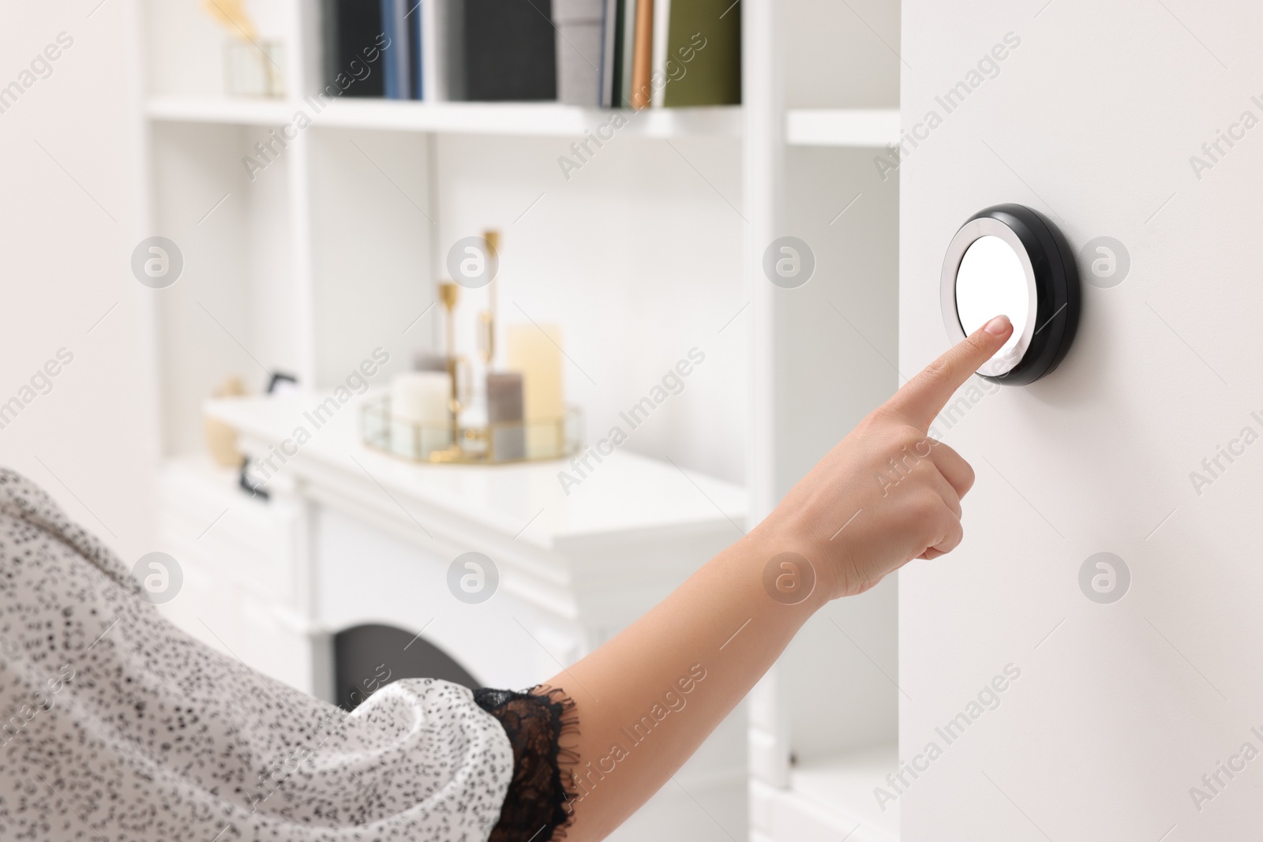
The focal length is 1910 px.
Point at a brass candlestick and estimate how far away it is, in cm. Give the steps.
Position in the image: (451, 357)
Endpoints: (448, 280), (456, 452)
Span in pixels = sqrt((456 - 448)^2 + (452 - 280)^2) = 172 px
Actual span: about 25.1 cm
Depth = focal length * actual span / span in pixels = 1910 * 25.1 / 172 = 278.7 cm
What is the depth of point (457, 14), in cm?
261.4
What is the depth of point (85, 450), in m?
3.68
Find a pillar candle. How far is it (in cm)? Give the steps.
Position in the image: (538, 384)
Endpoints: (530, 323), (549, 457)
Span in pixels = sqrt((549 - 530)^2 + (457 - 323)^2) = 135 px
Actual span: about 19.1 cm
Depth = focal length * actual span / span in pixels = 1910 * 19.1 / 135 = 270.2 cm
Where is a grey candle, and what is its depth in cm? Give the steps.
Position in the image: (505, 416)
Endpoints: (502, 372), (509, 460)
Span in pixels = sqrt((509 - 502)^2 + (460 - 372)^2) = 88 px
Actual span: about 12.3 cm
Depth = focal length * actual span / span in pixels = 1910 * 12.3 / 88 = 267.0 cm
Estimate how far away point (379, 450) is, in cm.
274.8
